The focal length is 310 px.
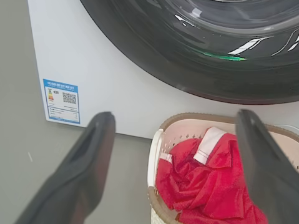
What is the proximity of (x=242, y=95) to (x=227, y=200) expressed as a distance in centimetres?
16.1

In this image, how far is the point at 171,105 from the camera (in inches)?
23.87

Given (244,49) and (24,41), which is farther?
(24,41)

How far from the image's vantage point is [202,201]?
49.6 centimetres

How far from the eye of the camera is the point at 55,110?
0.680m

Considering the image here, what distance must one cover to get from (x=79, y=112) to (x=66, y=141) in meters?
0.075

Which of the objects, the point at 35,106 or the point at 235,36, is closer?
the point at 235,36

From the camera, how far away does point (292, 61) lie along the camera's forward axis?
1.436 ft

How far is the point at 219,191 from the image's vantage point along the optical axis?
0.479m

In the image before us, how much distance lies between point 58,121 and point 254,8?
47.7 centimetres

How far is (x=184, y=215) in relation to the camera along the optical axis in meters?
0.508

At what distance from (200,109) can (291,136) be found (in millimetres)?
176

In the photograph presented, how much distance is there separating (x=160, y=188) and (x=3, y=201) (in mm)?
287

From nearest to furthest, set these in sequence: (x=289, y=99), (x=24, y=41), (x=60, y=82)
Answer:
(x=289, y=99) → (x=60, y=82) → (x=24, y=41)

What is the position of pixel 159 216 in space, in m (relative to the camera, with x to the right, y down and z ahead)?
(0.014, 0.139, 0.437)

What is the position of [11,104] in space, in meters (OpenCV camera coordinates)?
(-0.327, -0.021, 0.759)

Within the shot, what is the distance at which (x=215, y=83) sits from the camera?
48.3 cm

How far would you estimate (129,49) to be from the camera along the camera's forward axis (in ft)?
1.582

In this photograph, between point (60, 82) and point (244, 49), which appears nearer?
point (244, 49)

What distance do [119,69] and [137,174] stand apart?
0.224 meters

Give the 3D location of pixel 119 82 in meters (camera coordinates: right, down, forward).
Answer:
(-0.056, -0.058, 0.588)

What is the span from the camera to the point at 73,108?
2.183 feet

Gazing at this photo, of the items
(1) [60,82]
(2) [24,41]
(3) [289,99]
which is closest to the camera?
(3) [289,99]
